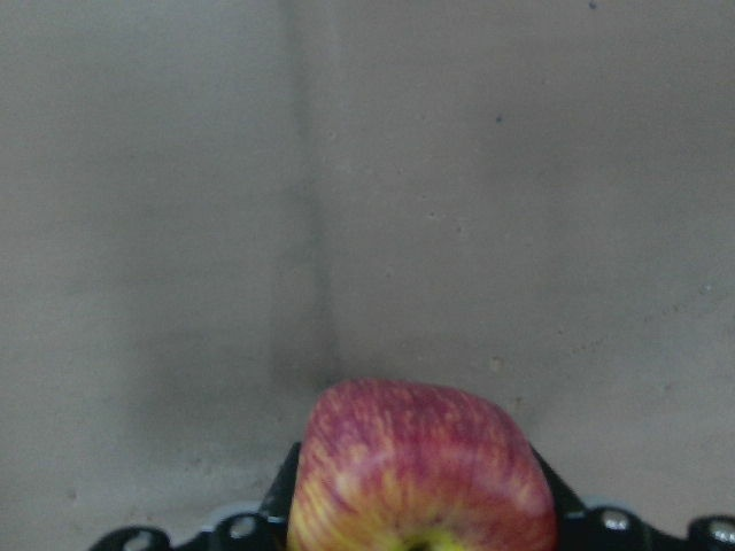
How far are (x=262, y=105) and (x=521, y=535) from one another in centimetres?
13.6

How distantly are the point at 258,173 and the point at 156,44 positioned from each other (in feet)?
0.17

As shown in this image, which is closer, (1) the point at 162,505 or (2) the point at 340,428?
(2) the point at 340,428

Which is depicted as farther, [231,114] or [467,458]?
[231,114]

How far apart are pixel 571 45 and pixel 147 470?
0.19 metres

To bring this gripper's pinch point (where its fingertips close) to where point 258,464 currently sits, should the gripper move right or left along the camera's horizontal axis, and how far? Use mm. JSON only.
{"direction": "left", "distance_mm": 46}

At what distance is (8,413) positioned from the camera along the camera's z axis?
0.530 feet

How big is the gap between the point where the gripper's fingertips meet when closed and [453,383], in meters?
0.03

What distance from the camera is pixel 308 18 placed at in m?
0.17

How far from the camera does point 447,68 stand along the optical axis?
0.549 feet

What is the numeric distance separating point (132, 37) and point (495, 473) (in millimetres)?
161

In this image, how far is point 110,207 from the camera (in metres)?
0.16

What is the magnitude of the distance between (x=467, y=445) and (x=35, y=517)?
0.451ft

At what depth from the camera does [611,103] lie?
16.9cm

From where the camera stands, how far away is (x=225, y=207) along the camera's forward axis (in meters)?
0.17

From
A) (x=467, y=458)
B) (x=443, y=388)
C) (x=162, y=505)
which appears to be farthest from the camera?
(x=162, y=505)

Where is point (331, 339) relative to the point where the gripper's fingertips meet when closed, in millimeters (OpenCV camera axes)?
(-24, -38, 5)

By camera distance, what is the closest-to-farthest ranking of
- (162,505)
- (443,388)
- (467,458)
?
1. (467,458)
2. (443,388)
3. (162,505)

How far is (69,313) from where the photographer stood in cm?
16.3

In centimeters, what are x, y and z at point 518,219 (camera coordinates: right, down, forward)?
(4.6, -1.7, 16.7)

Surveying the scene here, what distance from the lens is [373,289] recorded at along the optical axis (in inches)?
6.52

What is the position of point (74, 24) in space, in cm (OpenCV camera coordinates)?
(-9.1, -7.8, 16.4)

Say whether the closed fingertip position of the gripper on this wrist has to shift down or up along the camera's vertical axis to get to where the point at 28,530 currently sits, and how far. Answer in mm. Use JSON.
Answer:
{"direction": "down", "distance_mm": 20}

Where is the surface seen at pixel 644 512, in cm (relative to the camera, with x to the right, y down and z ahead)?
(8.6, 7.5, 16.7)

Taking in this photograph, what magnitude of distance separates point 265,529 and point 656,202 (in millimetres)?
147

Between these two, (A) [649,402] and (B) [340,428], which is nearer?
(B) [340,428]

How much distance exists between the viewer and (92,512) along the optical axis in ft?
0.53
